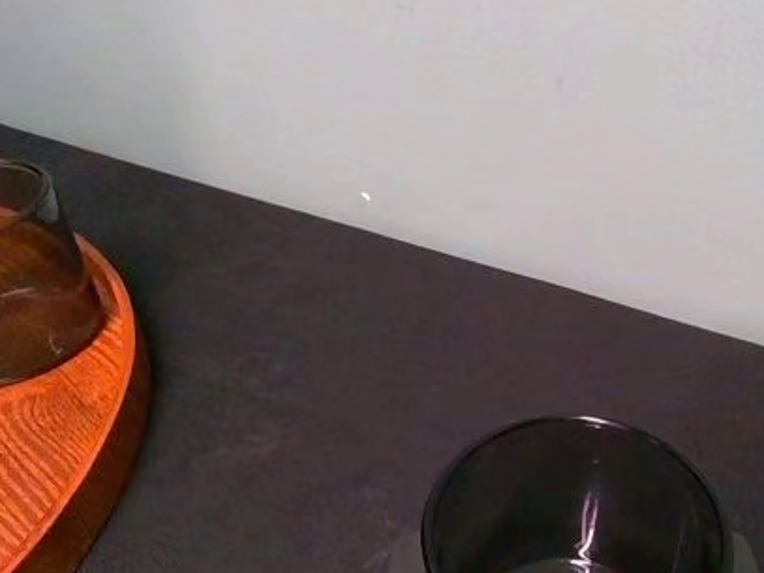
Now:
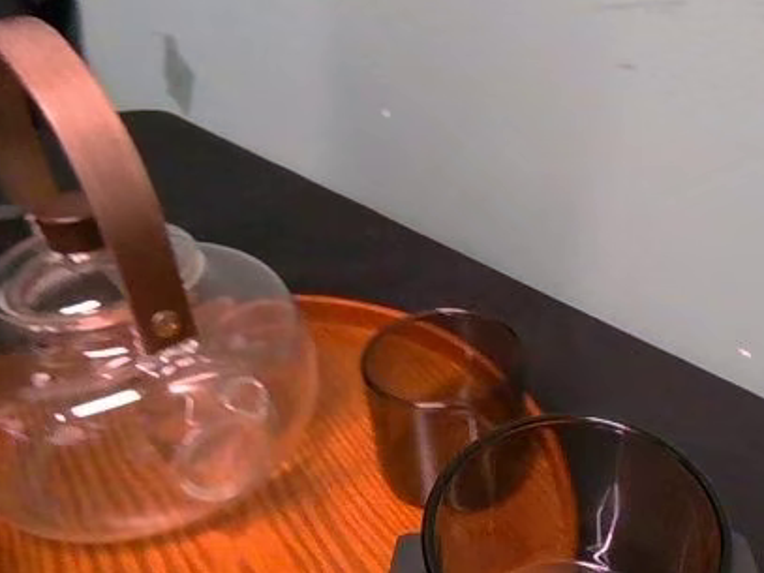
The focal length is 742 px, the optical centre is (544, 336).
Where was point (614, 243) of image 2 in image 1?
[212, 97]
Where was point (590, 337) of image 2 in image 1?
[202, 204]
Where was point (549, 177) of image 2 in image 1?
[126, 31]
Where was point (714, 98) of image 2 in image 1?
out of view
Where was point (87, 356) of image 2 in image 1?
out of view
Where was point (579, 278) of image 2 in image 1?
[190, 147]
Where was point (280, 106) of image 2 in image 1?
out of view
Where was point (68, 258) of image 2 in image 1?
out of view
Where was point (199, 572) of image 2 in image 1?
out of view
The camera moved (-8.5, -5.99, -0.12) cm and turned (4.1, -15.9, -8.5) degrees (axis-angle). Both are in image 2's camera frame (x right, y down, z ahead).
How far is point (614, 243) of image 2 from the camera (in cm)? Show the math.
Same point in image 1: (212, 97)
Lens distortion: small
Without the rotation = (212, 97) rotated by (-4.1, 15.9, 8.5) degrees = (471, 142)
Shift in x = 471 - 614 = -143 px
Pixels from centre = 471 - 544 = -73 px
Depth = (focal length * move right - pixels from centre * move ahead) / shift = (742 * (-8.5) - (-73) * (-0.12)) / (-143) = (-6307 - 8.76) / (-143) = -6315.76 / (-143) = 44.2 cm
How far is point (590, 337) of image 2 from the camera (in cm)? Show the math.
Same point in image 1: (202, 204)
Lens distortion: small
Without the rotation = (202, 204) rotated by (-4.1, 15.9, 8.5) degrees = (447, 236)
Shift in x = 447 - 590 = -143 px
Pixels from centre = 447 - 544 = -97 px
Depth = (focal length * move right - pixels from centre * move ahead) / shift = (742 * (-8.5) - (-97) * (-0.12)) / (-143) = (-6307 - 11.64) / (-143) = -6318.64 / (-143) = 44.2 cm
